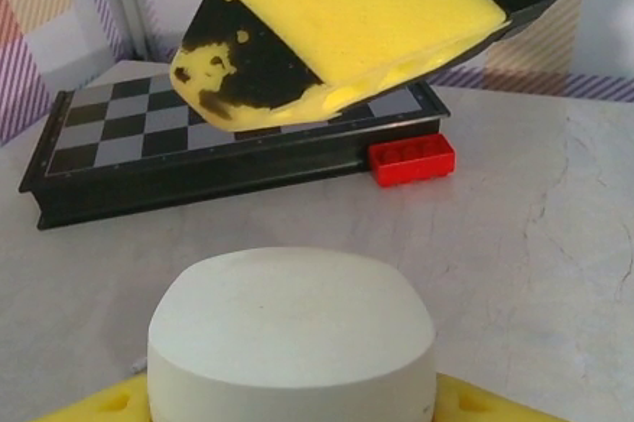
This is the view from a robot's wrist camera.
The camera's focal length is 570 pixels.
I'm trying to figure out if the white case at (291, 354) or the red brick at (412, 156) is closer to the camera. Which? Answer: The white case is nearer.
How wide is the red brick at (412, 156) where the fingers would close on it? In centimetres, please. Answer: I'd say 3.8 cm.
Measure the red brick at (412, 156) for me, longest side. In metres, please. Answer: Somewhere around 0.068 m.
